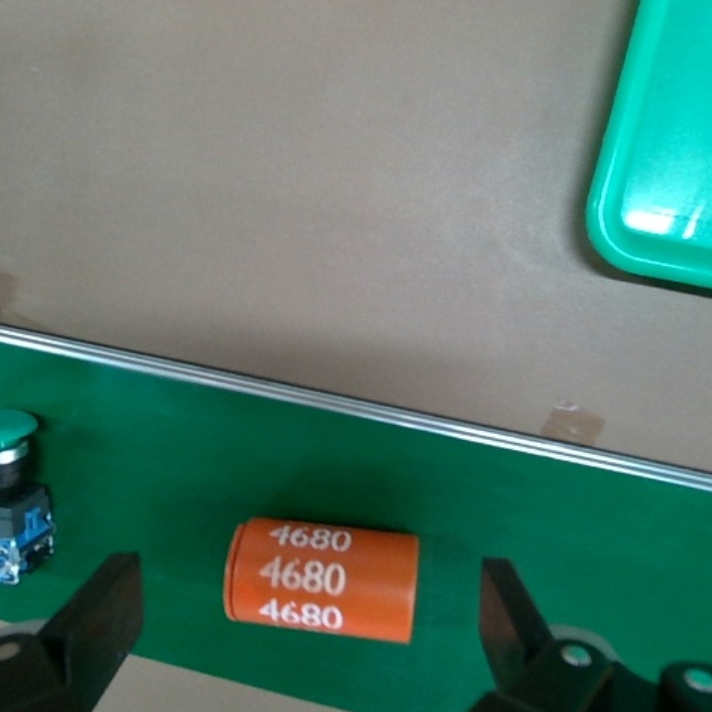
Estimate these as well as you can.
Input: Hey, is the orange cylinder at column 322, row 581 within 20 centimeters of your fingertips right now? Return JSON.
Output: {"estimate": true}
